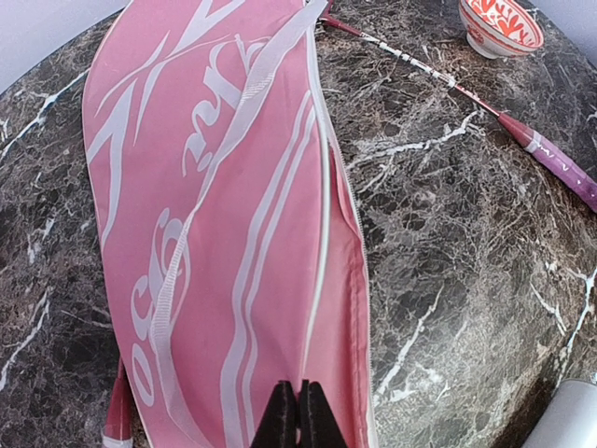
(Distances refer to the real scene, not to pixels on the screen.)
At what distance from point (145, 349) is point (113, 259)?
71 millimetres

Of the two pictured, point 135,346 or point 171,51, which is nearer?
point 135,346

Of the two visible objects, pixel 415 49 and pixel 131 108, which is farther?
pixel 415 49

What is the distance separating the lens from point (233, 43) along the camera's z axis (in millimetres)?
251

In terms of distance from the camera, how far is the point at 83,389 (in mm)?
186

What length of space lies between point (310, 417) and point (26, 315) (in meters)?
0.262

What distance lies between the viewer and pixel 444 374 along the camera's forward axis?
203 mm

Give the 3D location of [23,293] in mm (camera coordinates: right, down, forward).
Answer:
(-227, 58, 203)

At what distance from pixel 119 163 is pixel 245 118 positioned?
0.105 metres

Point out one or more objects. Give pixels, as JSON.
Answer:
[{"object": "fabric", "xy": [280, 317]}]

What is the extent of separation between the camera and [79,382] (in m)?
0.188

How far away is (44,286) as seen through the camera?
206mm

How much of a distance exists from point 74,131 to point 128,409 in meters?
0.246

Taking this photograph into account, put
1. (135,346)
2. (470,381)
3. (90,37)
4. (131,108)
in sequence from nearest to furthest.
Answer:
(135,346) < (470,381) < (131,108) < (90,37)

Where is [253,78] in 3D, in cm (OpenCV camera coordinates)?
(-3.0, -11.7, 23.8)

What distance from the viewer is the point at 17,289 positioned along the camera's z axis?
0.203 m

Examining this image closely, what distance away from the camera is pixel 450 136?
10.33 inches

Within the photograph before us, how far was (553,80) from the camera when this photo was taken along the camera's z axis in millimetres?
308
